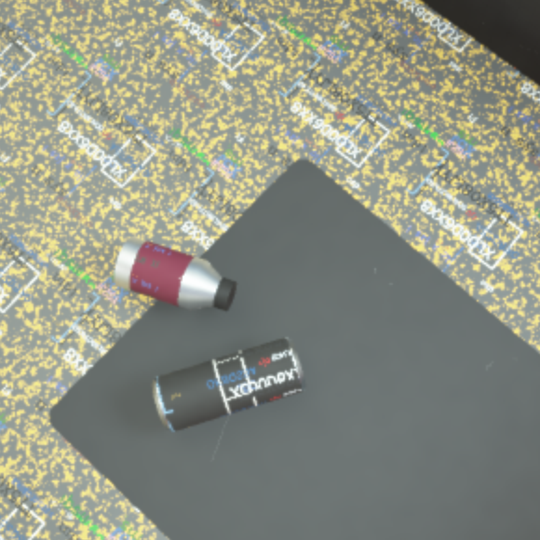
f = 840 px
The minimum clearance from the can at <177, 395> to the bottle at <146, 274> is 4 cm.
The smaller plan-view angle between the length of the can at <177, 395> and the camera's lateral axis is 17 degrees.
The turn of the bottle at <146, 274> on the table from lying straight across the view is 20 degrees.
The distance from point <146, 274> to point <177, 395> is 12 cm.
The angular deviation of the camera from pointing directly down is 17 degrees.
